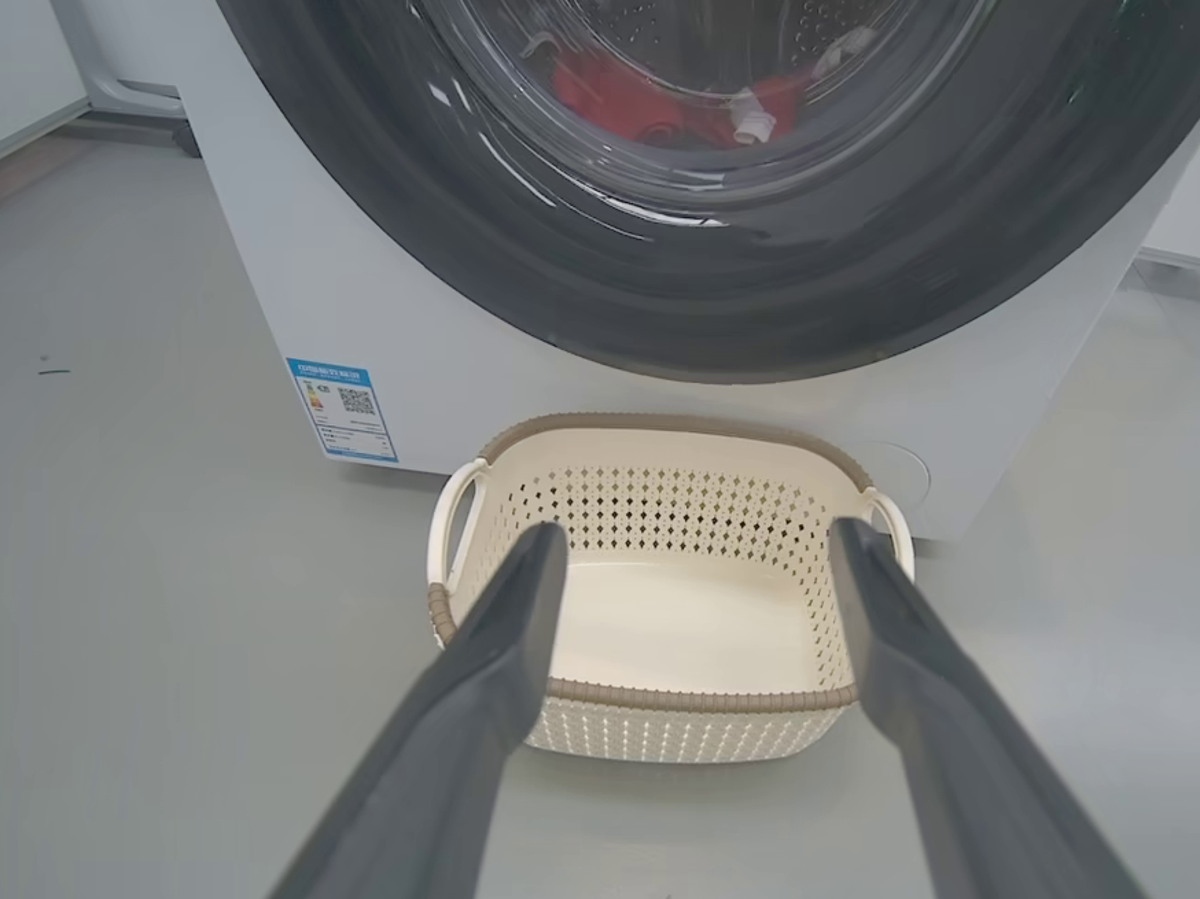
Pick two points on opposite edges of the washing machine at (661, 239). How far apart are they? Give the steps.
Actual size ≈ 55.6 cm
Edges: (236, 239), (1141, 239)
Apparent size = 1141 - 236 = 905 px
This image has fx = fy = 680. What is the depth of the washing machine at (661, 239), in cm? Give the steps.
Depth = focal length · actual size / apparent size = 680 · 55.6 / 905 = 41.8 cm
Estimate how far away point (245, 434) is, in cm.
63.1
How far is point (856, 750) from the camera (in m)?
0.488
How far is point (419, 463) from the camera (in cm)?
57.4
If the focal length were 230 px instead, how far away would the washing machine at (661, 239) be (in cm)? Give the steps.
Depth = focal length · actual size / apparent size = 230 · 55.6 / 905 = 14.1 cm
